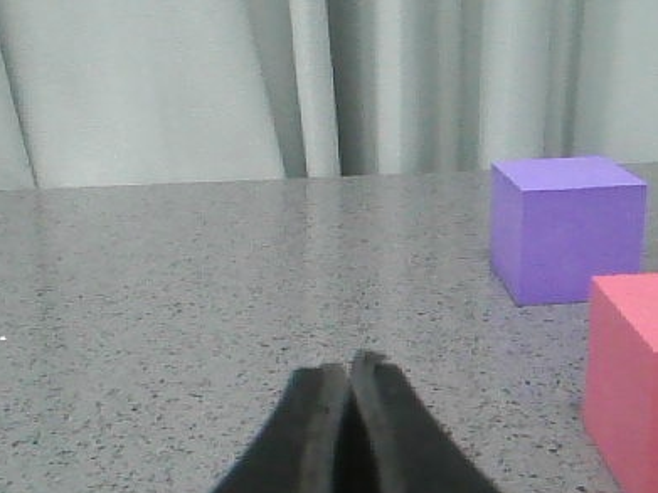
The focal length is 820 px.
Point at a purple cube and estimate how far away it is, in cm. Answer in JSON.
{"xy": [569, 216], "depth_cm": 39.4}
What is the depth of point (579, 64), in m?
0.681
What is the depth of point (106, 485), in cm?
28.1
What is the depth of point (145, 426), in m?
0.315
